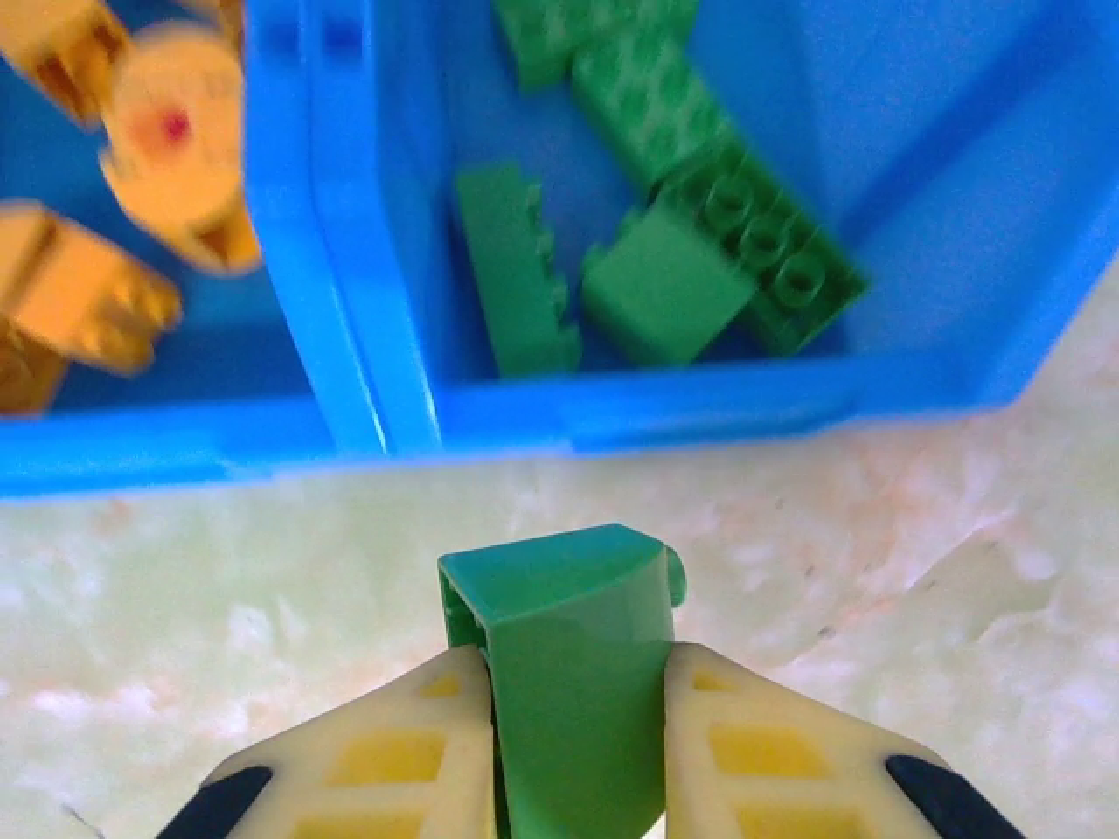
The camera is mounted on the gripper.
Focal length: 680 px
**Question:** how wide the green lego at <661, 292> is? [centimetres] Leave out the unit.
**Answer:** 3.8

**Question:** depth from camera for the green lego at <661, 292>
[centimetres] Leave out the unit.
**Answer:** 19.1

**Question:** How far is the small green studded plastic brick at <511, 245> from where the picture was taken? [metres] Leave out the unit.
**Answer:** 0.194

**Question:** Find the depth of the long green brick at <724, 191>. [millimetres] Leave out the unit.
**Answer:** 207

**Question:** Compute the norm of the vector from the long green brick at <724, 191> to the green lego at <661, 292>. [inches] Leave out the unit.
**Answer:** 1.7

